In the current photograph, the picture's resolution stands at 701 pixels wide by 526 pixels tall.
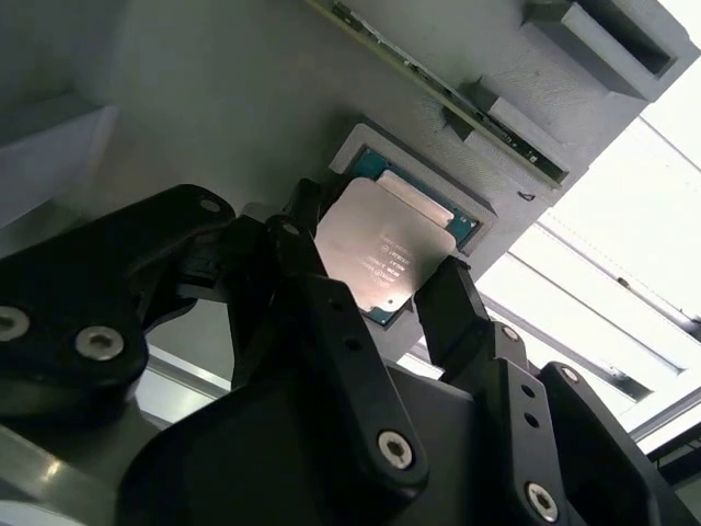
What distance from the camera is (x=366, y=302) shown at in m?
0.157

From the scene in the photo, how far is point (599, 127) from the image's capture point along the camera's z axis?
0.139 meters

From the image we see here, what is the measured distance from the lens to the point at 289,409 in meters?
0.070

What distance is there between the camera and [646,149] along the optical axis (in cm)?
15.0

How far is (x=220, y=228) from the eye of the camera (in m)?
0.104

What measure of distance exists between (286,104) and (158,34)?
0.140 feet

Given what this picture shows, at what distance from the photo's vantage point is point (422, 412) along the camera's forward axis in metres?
0.080

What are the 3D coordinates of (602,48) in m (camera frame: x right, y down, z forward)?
(0.064, -0.053, 0.107)

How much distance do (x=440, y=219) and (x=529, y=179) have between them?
3.0cm

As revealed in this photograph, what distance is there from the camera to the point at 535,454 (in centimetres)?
7.4

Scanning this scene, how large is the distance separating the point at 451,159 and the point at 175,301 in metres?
0.098

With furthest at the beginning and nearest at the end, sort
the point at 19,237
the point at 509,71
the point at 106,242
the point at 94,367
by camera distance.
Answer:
the point at 19,237
the point at 509,71
the point at 106,242
the point at 94,367

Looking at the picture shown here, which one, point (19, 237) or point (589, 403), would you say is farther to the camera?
point (19, 237)

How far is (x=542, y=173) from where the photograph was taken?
0.405 ft

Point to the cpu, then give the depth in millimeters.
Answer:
[379, 250], 147 millimeters

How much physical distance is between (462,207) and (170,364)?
0.154 metres

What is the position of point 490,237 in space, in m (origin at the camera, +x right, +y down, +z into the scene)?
(0.052, -0.009, 0.160)

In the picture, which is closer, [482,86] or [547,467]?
[547,467]
